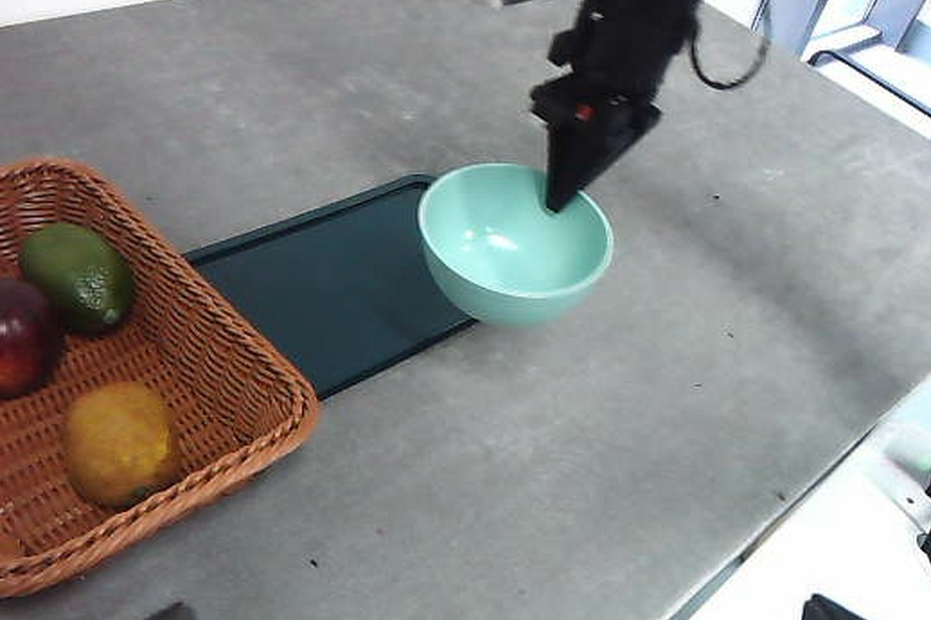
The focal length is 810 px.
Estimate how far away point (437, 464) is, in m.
0.53
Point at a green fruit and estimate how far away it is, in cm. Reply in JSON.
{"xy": [78, 277], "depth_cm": 49.0}
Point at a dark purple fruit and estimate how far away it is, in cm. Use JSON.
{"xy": [2, 338], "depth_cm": 45.0}
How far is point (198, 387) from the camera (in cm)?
51.1
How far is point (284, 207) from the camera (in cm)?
66.2
